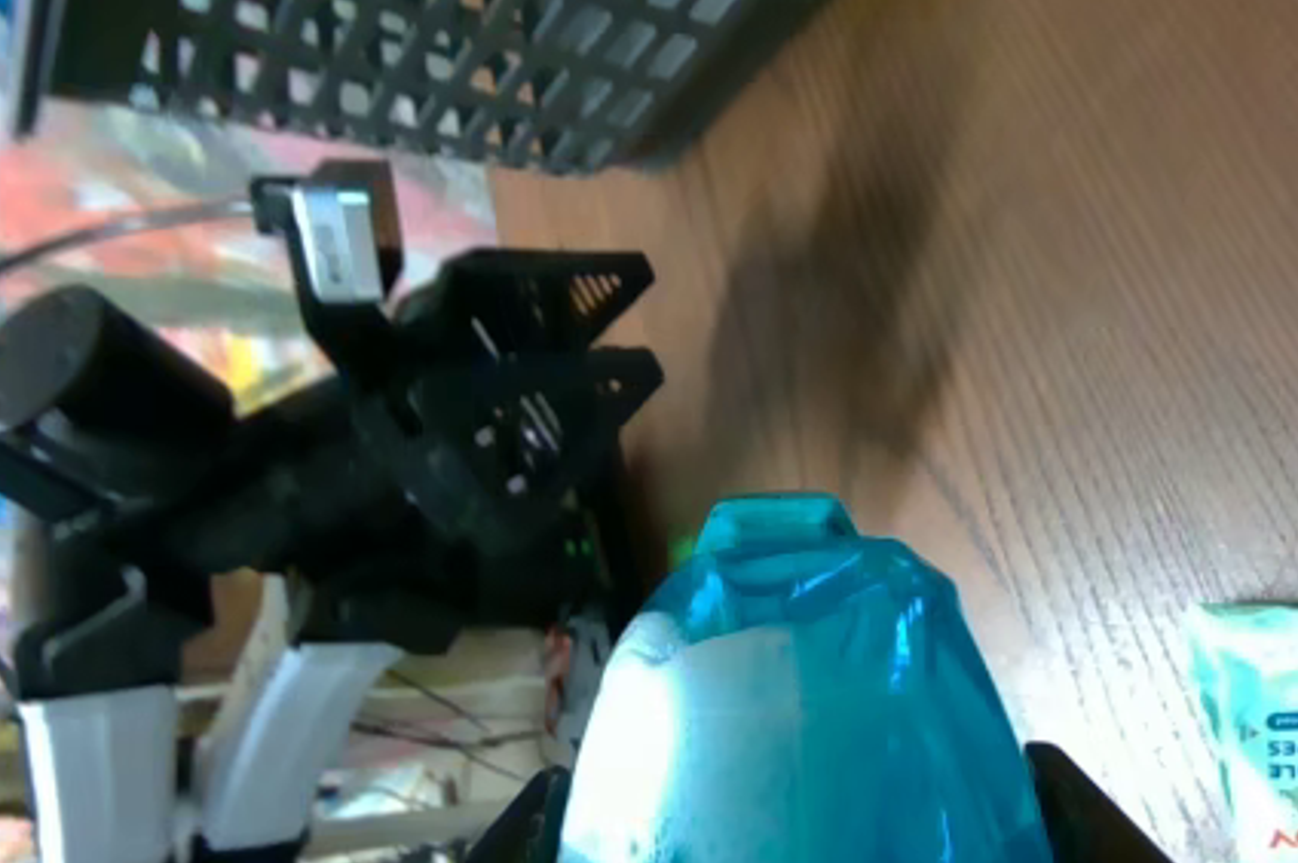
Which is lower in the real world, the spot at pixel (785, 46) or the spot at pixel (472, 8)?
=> spot at pixel (785, 46)
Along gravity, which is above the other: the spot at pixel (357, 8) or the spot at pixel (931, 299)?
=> spot at pixel (357, 8)
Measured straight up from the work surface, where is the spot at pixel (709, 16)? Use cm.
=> 4.8
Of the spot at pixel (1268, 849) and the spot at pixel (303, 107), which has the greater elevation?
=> spot at pixel (303, 107)
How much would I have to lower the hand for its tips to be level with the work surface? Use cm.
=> 22.4
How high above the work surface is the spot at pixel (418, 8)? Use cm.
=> 15.7
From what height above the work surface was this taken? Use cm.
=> 28.9
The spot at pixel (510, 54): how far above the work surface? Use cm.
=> 11.6
